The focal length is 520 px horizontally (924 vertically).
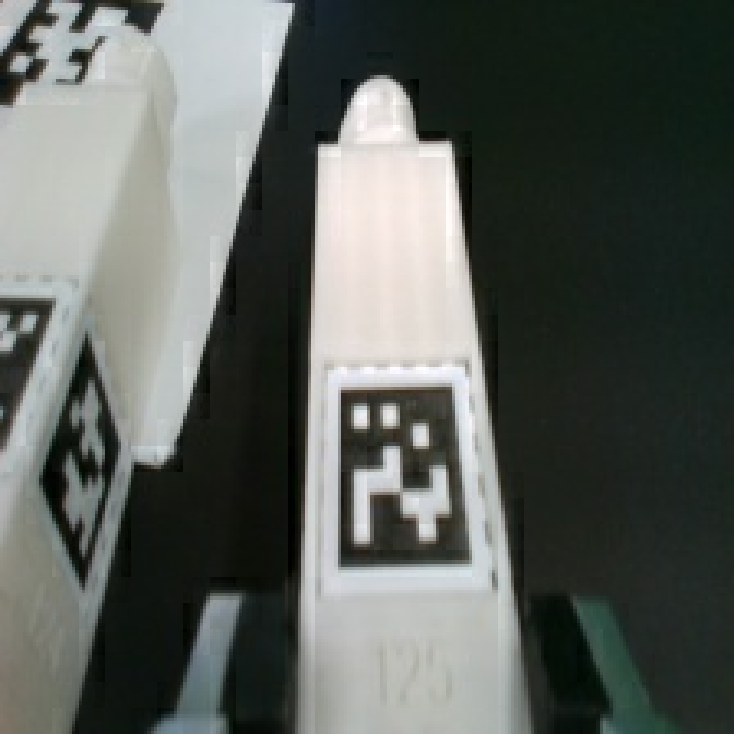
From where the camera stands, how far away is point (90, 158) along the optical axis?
0.361 feet

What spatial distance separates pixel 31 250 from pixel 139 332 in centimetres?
2.4

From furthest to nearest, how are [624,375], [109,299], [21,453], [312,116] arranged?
[312,116] > [624,375] > [109,299] > [21,453]

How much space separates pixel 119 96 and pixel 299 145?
0.06 metres

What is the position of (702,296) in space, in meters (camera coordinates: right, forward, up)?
(0.093, 0.146, 0.010)

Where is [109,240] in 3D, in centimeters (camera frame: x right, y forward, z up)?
(-5.2, 10.3, 1.3)

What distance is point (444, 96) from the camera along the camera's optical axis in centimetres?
18.3

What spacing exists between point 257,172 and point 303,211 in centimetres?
1.9

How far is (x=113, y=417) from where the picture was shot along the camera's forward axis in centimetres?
10.6

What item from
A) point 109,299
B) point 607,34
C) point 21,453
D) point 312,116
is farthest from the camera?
point 607,34

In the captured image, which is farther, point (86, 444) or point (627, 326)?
point (627, 326)

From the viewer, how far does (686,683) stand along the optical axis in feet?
0.33

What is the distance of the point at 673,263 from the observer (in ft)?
0.50

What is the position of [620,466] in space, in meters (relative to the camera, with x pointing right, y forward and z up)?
(0.058, 0.121, -0.014)

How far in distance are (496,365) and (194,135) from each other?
0.344 feet

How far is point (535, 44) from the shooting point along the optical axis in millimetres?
200

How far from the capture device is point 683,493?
4.69 inches

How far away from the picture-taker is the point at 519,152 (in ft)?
0.56

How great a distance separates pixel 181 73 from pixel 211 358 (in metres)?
0.08

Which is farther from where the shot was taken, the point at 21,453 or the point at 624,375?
the point at 624,375

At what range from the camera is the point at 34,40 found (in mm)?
189

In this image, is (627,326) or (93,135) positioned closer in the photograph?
(93,135)

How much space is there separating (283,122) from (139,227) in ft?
0.22
